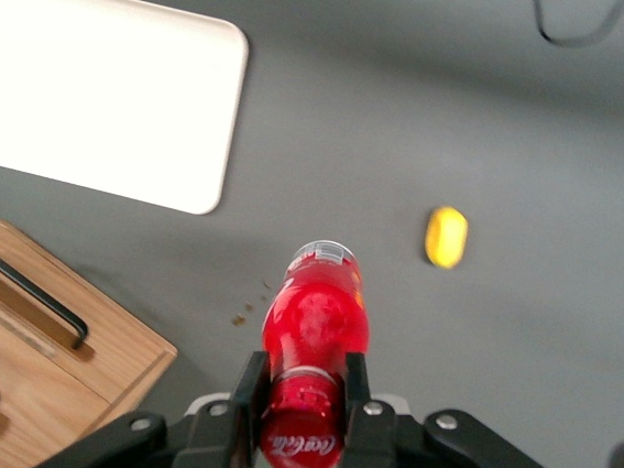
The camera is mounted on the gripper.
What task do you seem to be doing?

Gripping or moving a bottle.

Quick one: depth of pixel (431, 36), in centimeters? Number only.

55.5

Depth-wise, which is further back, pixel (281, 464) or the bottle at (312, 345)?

bottle at (312, 345)

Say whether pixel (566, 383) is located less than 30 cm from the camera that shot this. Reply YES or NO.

NO

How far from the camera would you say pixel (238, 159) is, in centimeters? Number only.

60.9

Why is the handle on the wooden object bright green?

It isn't green; it's black.

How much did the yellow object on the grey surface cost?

Can't tell from a photo.

